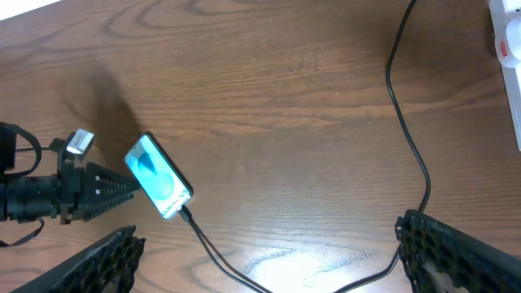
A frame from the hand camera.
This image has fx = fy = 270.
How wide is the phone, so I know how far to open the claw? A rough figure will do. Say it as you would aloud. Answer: Seventy-one millimetres
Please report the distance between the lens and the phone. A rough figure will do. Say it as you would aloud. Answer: Four hundred forty-nine millimetres
